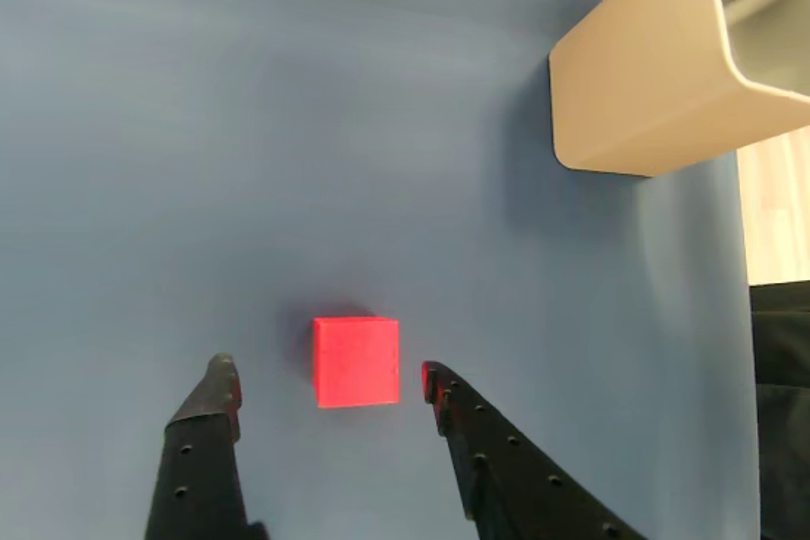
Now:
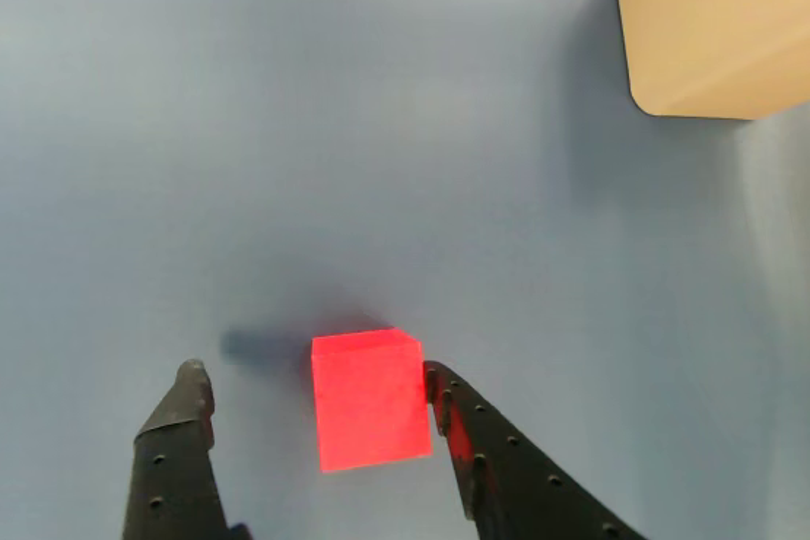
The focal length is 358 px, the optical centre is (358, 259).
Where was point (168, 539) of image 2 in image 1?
on the gripper
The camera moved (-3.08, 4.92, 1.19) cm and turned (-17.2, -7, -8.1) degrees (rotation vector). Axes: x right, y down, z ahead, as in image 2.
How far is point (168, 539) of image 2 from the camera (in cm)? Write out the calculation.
In image 1: it moves with the camera, so can't triangulate
Depth: about 6.5 cm
